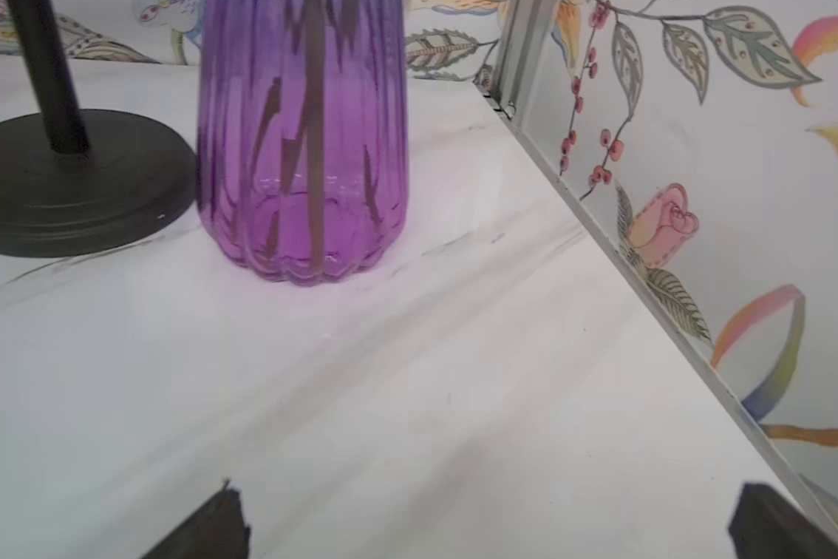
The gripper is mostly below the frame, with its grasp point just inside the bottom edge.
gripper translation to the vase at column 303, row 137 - 7.8 centimeters to the left, 3.2 centimeters up and 14.1 centimeters forward
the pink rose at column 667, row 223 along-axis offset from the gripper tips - 28.4 centimeters
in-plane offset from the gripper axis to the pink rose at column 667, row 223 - 13.6 centimeters to the right and 6.8 centimeters down
